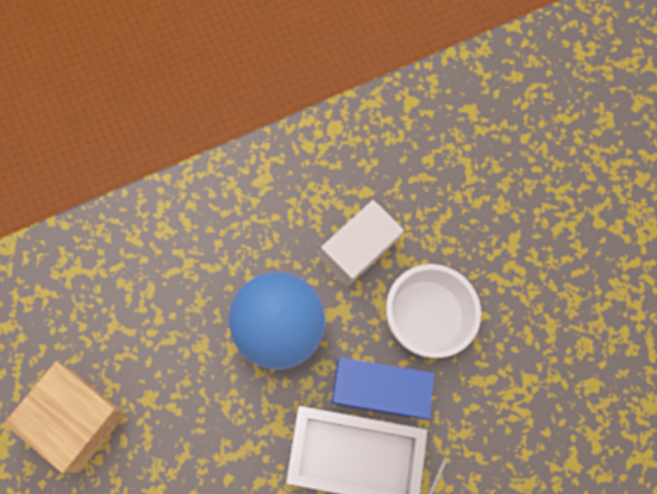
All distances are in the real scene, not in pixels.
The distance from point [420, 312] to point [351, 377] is 2.8 in.
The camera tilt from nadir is 17 degrees.
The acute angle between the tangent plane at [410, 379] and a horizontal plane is 0 degrees.
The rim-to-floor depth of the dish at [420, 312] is 0.8 in.
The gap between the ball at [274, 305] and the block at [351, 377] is 0.8 in.
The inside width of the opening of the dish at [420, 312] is 2.3 in.
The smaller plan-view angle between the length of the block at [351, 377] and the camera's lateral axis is 8 degrees.
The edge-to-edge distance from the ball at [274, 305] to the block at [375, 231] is 1.1 in.
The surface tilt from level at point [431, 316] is 0 degrees.
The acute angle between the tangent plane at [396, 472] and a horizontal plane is 0 degrees.
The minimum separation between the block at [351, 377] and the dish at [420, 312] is 0.4 in.
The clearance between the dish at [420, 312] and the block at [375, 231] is 0.9 in.
